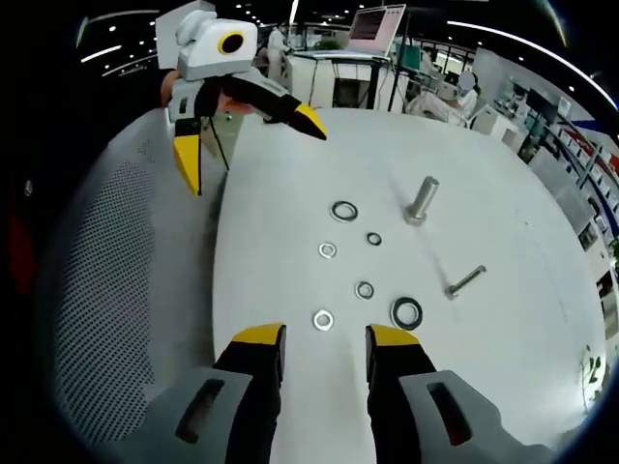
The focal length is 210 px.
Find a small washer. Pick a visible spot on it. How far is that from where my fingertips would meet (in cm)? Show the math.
Where the fingertips would meet: at (323, 330), depth ≈ 12.5 cm
Small washer: at (346, 207), depth ≈ 26.0 cm
Forward = object depth - fingertip depth = 26.0 - 12.5 = 13.5 cm
Right of the fingertips ≈ 3.4 cm
Down from the fingertips ≈ -9.9 cm
Straight-line distance = √(forward² + right² + down²) = √(13.5² + 3.4² + (-9.9)²) = 17.1 cm
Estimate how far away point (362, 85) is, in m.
1.75
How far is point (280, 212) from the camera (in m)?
0.25
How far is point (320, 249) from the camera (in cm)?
22.0
